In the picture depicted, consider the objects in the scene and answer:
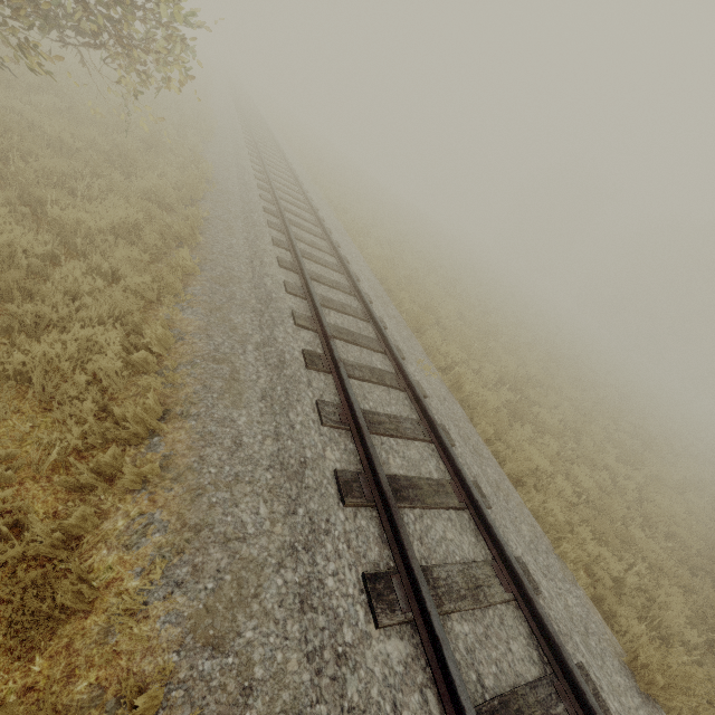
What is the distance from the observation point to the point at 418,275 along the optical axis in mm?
15203

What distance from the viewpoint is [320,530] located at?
3426mm

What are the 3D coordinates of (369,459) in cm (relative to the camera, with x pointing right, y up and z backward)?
(14, -123, -430)

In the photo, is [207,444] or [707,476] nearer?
[207,444]

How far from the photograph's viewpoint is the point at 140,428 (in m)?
3.57

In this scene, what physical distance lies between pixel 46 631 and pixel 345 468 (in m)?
2.68

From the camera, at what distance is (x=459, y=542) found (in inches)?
167

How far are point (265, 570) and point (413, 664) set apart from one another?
4.69 ft

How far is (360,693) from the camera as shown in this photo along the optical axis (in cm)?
259

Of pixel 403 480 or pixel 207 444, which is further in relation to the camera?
pixel 403 480

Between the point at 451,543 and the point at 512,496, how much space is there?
2.30 m

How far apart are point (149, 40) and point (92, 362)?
6.13 m

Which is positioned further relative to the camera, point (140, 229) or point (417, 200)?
point (417, 200)

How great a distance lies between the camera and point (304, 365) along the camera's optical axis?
530 cm

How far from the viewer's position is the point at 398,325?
9219 mm

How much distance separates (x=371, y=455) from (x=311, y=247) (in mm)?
7034

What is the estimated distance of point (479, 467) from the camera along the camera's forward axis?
239 inches

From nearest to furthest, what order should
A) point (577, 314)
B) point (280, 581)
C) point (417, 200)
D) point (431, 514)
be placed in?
point (280, 581) < point (431, 514) < point (577, 314) < point (417, 200)

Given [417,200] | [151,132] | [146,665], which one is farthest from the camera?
[417,200]

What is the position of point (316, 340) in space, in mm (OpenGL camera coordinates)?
(-691, 293, -6059)

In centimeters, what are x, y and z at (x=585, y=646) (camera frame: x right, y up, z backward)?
(274, -346, -429)
